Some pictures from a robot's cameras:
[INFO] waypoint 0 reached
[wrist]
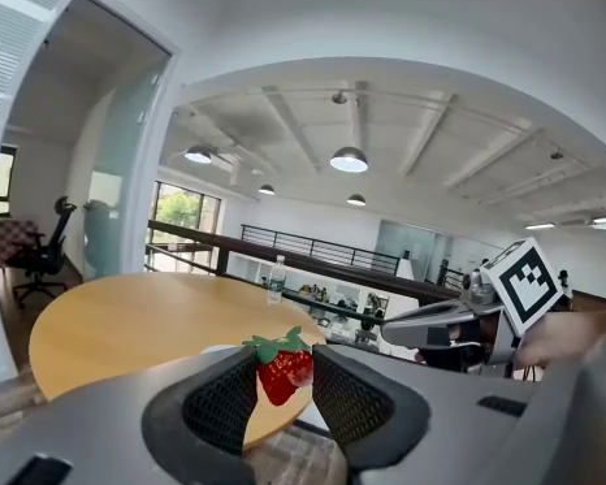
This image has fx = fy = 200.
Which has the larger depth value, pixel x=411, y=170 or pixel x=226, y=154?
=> pixel x=411, y=170
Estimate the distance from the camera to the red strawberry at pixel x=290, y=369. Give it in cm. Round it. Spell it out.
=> nine centimetres
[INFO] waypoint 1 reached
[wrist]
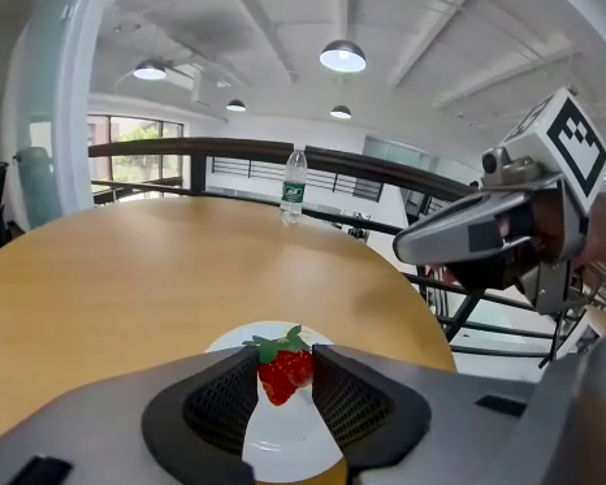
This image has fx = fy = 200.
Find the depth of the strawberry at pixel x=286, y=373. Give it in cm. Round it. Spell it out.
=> nine centimetres
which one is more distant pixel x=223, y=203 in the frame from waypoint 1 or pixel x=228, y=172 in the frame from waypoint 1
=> pixel x=228, y=172 in the frame from waypoint 1
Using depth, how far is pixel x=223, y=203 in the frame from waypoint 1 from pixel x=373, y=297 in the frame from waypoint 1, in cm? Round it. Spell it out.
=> sixty centimetres
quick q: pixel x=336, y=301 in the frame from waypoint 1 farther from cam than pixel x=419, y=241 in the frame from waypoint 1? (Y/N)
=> Y
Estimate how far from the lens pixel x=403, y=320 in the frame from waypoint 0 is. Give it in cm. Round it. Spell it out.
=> twenty-one centimetres
